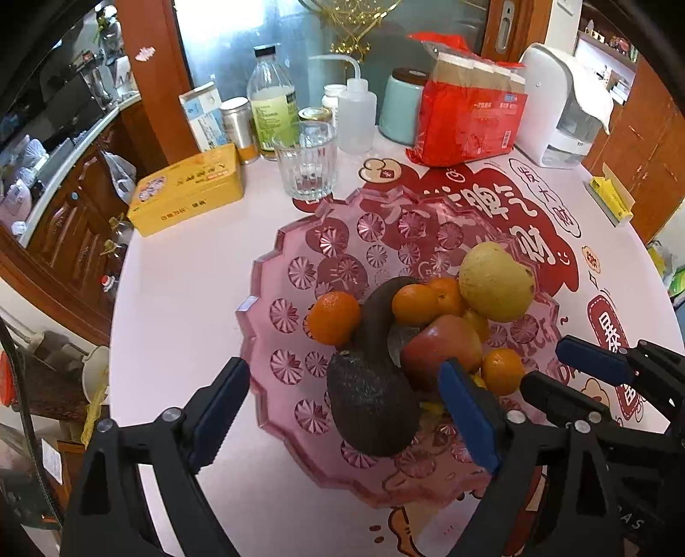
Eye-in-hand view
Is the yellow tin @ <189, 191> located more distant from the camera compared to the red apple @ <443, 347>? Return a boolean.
True
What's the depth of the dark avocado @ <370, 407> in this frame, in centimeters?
14.6 centimeters.
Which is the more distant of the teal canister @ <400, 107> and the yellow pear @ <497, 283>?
The teal canister.
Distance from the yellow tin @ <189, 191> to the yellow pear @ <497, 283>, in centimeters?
37.4 centimeters.
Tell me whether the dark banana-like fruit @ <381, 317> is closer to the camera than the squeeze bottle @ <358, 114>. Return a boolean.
True
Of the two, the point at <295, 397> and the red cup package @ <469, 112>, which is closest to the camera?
The point at <295, 397>.
